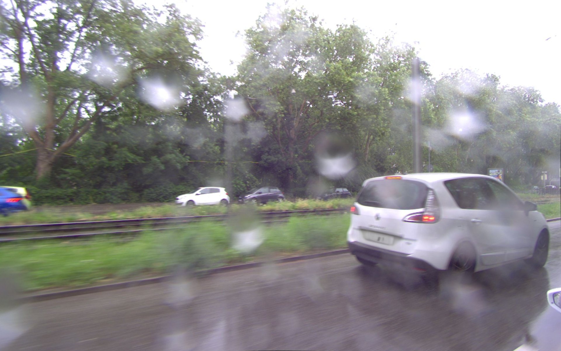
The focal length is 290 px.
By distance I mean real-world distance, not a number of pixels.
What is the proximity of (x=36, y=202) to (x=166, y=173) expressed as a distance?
13.8 m

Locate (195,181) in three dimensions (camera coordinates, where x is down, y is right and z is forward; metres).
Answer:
(0.35, -8.17, 26.80)

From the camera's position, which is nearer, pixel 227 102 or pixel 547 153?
pixel 227 102

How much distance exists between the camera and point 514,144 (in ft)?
180

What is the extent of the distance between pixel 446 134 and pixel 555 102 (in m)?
43.4

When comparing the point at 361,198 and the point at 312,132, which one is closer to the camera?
the point at 361,198

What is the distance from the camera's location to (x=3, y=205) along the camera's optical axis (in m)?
11.5

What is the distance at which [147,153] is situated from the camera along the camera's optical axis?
2285 centimetres

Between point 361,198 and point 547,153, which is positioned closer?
point 361,198

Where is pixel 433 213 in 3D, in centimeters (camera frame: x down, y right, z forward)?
(44, 194, 369)

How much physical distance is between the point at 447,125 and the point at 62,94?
5194cm

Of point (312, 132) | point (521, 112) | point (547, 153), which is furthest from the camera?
point (547, 153)

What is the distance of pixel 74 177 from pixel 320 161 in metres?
24.2

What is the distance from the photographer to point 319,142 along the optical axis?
35912mm

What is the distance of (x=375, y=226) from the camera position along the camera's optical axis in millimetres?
3923

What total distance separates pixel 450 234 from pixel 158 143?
23.0 meters

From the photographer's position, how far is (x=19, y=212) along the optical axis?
9711 mm

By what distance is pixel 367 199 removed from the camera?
4.12 meters

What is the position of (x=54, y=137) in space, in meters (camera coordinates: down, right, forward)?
(-3.33, -19.85, 25.05)

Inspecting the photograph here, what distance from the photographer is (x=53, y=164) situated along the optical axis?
74.3 ft

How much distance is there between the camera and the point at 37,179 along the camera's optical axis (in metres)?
20.5

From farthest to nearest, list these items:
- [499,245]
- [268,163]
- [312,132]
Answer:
[312,132] > [268,163] > [499,245]

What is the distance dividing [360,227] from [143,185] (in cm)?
2465
